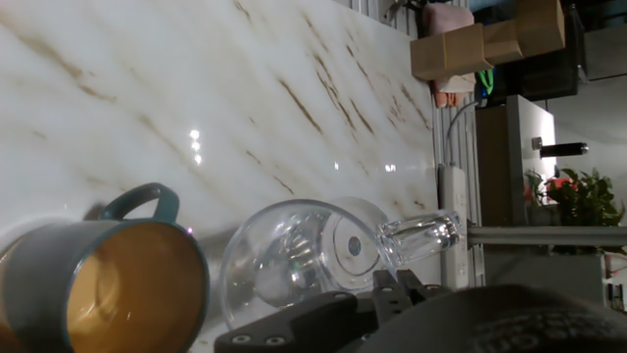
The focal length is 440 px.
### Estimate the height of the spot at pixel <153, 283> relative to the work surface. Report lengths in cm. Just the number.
5

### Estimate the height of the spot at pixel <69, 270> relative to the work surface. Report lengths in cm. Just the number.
10

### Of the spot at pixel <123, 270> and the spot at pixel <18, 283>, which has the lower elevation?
spot at pixel <123, 270>

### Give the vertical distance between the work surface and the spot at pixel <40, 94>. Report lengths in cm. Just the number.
0

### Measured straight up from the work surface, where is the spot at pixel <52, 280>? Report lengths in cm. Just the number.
9

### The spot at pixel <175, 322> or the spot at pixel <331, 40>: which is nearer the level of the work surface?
spot at pixel <331, 40>

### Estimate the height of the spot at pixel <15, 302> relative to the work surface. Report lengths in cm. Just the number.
5

